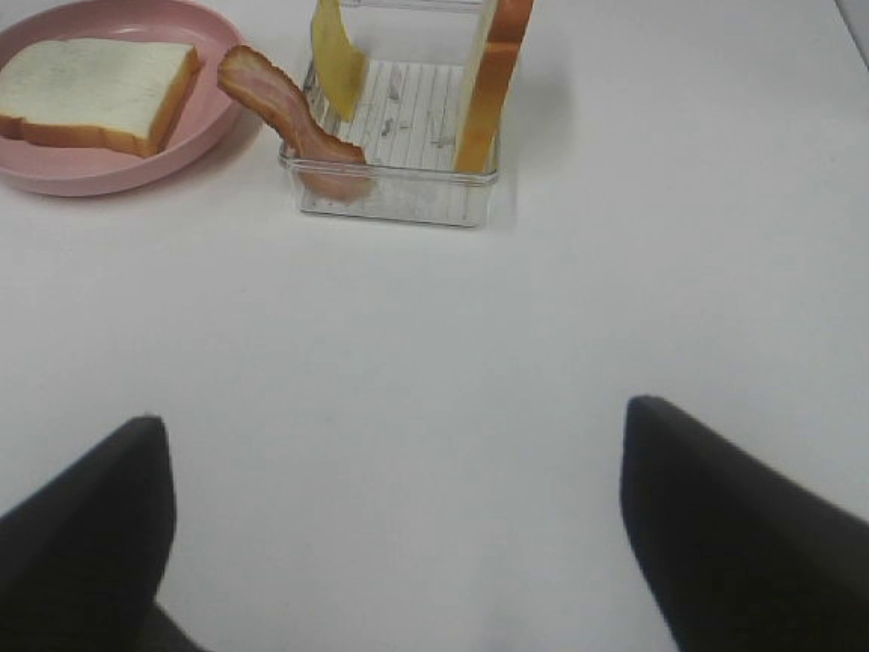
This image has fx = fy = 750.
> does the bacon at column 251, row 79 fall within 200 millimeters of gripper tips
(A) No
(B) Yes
(A)
